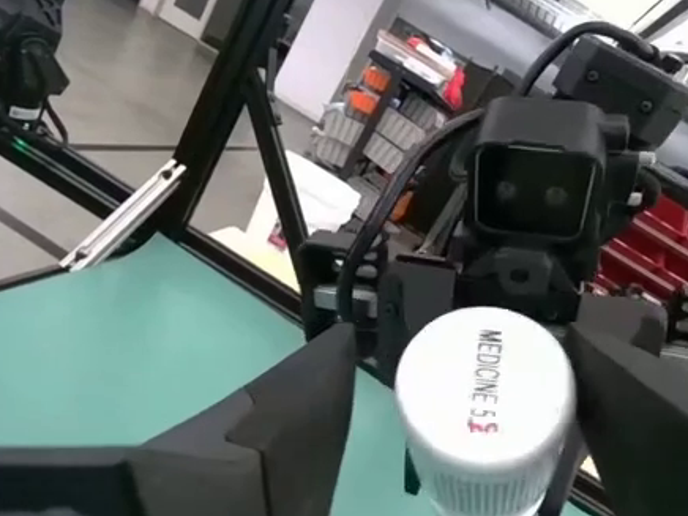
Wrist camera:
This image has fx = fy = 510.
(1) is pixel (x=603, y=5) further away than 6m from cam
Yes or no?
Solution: no
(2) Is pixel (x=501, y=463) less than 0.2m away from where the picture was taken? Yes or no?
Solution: yes
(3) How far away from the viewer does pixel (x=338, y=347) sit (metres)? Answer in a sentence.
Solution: Along the camera's viewing axis, pixel (x=338, y=347) is 0.093m out.
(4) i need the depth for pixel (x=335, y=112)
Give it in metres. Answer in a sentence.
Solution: The range from the camera to pixel (x=335, y=112) is 2.623m.
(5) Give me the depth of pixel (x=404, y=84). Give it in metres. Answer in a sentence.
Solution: Seen from the camera, pixel (x=404, y=84) lies at a depth of 2.519m.
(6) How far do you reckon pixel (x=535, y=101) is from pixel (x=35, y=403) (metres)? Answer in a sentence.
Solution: As the crow flies, pixel (x=535, y=101) to pixel (x=35, y=403) is 0.354m.
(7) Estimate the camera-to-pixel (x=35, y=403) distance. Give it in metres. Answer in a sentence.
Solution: Pixel (x=35, y=403) lies at roughly 0.356m from the camera.
